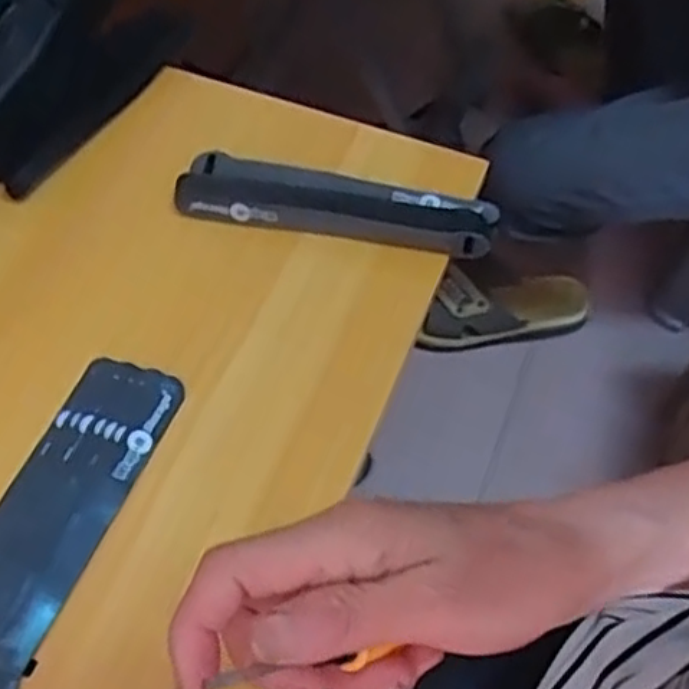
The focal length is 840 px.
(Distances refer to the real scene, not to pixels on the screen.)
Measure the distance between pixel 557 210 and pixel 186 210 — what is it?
1.517ft

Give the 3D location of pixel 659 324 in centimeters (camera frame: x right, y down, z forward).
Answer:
(41.6, -2.6, 112.6)

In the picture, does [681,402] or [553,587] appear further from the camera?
[681,402]

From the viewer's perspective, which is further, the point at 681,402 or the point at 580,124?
the point at 681,402

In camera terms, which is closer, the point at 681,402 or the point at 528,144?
the point at 528,144

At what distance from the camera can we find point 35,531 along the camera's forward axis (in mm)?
437

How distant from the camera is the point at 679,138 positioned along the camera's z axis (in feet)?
2.686

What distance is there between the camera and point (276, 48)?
3.855ft

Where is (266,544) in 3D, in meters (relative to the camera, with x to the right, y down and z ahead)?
(-0.022, 0.058, 0.240)

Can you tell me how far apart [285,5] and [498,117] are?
390mm

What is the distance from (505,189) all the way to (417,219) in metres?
0.345

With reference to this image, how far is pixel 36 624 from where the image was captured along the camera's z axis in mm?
407

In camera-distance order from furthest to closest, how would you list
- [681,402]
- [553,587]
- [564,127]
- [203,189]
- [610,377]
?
1. [610,377]
2. [681,402]
3. [564,127]
4. [203,189]
5. [553,587]

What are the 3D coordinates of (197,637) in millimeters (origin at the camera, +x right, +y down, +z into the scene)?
(-41, 83, 233)

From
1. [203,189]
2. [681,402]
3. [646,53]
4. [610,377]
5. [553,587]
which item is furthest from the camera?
[646,53]

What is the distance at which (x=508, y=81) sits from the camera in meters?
1.334

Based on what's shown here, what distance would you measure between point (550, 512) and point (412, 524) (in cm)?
4.8

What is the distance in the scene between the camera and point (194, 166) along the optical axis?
22.12 inches

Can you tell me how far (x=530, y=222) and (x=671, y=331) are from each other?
1.141 ft

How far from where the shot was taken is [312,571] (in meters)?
0.242

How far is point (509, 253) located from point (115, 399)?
0.749 metres

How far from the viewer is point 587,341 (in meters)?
1.100

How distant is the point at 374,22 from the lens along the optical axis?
1.159 meters
